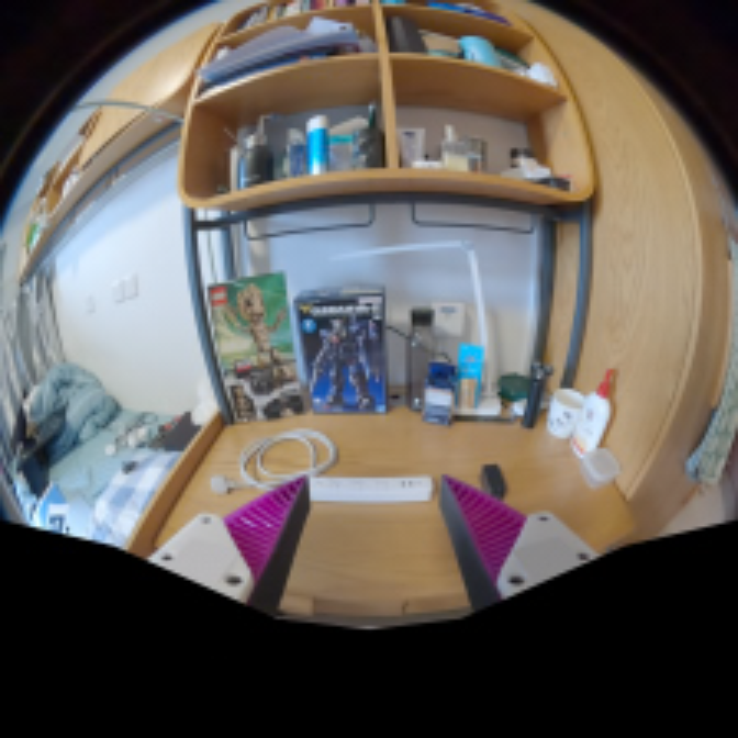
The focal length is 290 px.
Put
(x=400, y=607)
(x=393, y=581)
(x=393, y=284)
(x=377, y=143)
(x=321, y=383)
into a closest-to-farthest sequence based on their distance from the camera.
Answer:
1. (x=400, y=607)
2. (x=393, y=581)
3. (x=377, y=143)
4. (x=321, y=383)
5. (x=393, y=284)

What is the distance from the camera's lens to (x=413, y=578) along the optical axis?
0.325 meters

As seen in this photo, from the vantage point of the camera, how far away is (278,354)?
66.9 centimetres

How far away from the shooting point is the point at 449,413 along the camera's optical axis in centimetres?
64.1

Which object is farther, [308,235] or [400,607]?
[308,235]

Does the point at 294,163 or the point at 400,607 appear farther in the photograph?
the point at 294,163

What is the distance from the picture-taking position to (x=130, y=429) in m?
0.818

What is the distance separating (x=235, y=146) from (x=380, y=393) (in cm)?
67.6

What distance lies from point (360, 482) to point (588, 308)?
24.67 inches

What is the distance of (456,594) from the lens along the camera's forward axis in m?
0.288

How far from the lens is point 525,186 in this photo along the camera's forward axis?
0.383 metres

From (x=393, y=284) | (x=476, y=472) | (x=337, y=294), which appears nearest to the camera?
(x=476, y=472)

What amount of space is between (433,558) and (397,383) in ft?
1.799

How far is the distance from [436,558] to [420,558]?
2.5cm

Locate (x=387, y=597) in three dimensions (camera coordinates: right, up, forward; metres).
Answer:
(0.024, -0.315, 0.298)

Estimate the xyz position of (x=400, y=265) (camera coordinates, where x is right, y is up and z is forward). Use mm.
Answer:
(81, 273, 729)

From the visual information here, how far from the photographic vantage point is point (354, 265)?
0.735 meters

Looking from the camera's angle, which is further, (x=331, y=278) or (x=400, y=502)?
(x=331, y=278)

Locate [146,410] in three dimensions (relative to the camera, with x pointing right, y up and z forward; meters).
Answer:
(-1.031, -0.195, 1.019)

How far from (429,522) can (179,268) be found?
987mm

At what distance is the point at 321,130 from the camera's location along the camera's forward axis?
1.236 feet

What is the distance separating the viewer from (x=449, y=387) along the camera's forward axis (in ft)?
2.012

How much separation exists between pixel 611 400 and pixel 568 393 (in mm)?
137
